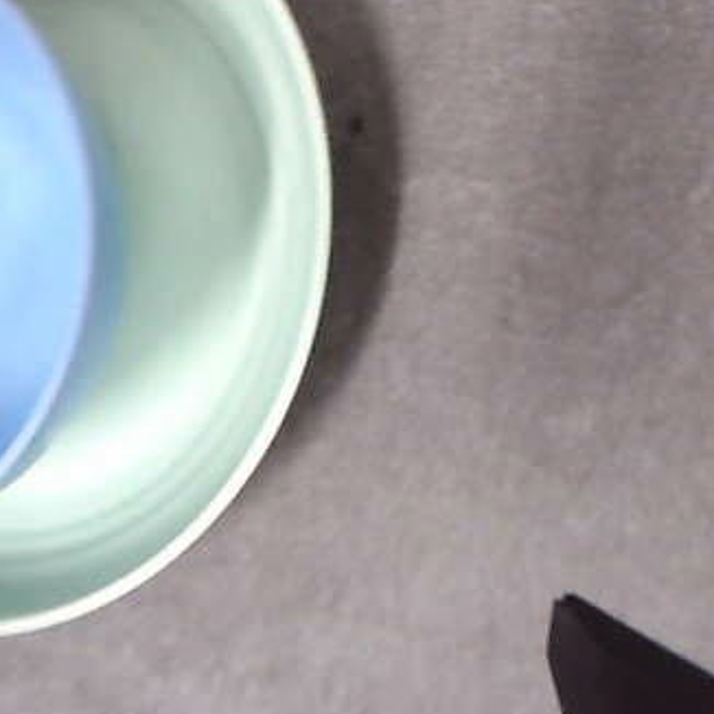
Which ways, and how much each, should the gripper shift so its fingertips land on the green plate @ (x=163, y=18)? Should be 1.7 centimeters to the left, 7.0 centimeters up and 17.0 centimeters forward.
